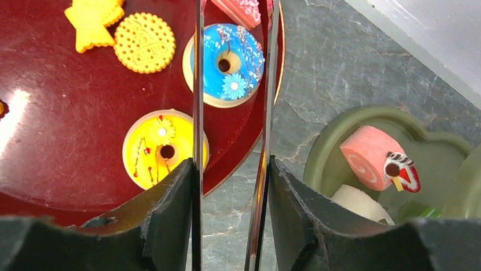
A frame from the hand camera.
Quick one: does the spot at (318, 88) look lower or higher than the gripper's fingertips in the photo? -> higher
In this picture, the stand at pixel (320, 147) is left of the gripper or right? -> right
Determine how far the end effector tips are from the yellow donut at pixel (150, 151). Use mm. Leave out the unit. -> 100
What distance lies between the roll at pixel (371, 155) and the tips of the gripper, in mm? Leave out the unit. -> 183
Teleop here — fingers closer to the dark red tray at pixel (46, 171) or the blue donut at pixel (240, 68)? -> blue donut
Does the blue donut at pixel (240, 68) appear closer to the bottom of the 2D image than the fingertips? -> no
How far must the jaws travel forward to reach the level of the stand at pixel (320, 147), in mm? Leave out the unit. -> 95
